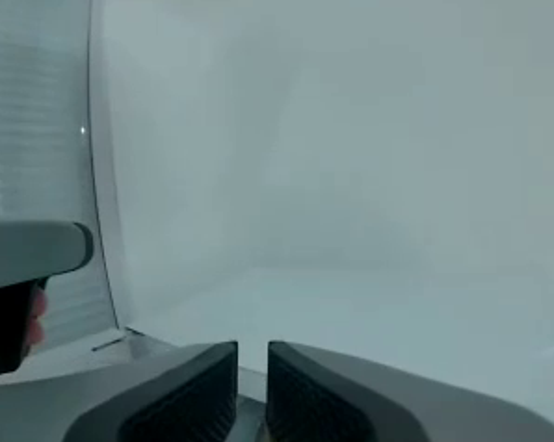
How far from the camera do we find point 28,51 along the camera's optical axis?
35.5cm

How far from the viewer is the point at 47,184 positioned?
40.6 cm

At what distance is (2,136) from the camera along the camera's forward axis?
33.7 centimetres

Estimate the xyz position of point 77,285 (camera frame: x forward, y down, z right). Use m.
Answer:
(0.447, 0.123, -0.369)

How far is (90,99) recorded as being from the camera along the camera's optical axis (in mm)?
461

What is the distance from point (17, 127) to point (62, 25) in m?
0.237

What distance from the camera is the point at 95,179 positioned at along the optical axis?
1.569 feet

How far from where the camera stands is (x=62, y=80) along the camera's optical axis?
0.415 metres

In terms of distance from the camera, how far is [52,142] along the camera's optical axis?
0.411 meters

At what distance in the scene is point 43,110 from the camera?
39.3 cm

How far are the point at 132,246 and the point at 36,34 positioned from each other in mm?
470

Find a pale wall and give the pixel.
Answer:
(465,21)

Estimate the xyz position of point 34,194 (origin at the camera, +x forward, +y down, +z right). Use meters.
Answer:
(0.387, -0.044, -0.416)
